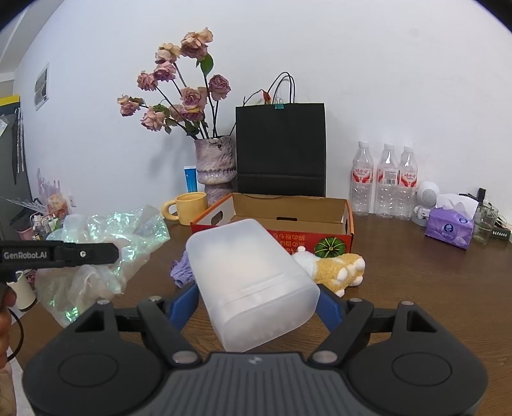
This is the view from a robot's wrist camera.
1. How far does the camera sit from the red cardboard box? [centimeters]
~63.9 cm
2. The frosted plastic container less wide than 10 cm? Reply YES or NO.
YES
3. What depth does the camera see the frosted plastic container at? [centimeters]
~11.3 cm
